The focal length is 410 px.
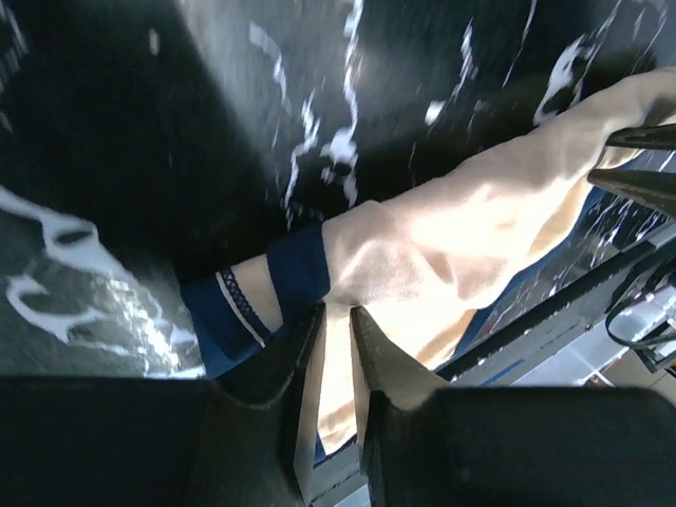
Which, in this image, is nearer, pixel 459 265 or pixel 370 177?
pixel 370 177

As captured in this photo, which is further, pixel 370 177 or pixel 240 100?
pixel 370 177

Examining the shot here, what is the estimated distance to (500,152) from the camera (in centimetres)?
14.3

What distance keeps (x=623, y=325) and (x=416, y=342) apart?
58.6 cm

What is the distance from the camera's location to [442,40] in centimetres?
10.4

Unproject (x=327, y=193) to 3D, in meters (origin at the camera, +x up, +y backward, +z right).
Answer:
(0.018, -0.118, -0.003)

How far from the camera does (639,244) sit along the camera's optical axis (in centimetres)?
39.3

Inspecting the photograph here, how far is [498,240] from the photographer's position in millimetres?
163

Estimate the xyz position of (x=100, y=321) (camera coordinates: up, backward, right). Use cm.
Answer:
(-1.6, -10.5, -6.1)

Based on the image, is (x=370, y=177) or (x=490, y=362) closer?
(x=370, y=177)

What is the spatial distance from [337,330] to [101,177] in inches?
3.52

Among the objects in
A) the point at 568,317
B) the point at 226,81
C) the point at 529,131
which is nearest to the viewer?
the point at 226,81

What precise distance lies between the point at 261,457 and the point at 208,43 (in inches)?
2.83

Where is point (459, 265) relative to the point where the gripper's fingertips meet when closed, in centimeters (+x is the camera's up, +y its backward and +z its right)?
(1.6, -1.2, 4.9)

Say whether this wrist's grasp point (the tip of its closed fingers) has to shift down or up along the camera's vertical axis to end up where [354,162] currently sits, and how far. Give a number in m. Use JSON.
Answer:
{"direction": "up", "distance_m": 0.046}

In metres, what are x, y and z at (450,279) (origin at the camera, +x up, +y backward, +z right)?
(-0.008, -0.159, 0.043)

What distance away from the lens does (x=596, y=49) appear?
0.458 ft

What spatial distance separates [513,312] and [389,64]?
0.760ft

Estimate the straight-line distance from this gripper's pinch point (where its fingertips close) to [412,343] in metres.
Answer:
0.066

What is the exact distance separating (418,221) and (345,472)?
258 mm

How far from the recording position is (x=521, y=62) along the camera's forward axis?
0.409 ft

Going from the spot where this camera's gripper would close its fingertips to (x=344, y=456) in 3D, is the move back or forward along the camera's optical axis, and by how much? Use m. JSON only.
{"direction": "forward", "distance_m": 0.144}

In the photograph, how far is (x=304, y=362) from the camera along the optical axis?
9.3cm

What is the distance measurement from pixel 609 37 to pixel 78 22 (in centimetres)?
15.9

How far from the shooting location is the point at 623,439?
1.23 inches

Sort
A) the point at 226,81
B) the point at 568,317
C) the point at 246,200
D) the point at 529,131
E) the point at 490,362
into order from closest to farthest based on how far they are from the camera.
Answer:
1. the point at 226,81
2. the point at 246,200
3. the point at 529,131
4. the point at 490,362
5. the point at 568,317

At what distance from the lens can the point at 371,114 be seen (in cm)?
10.7
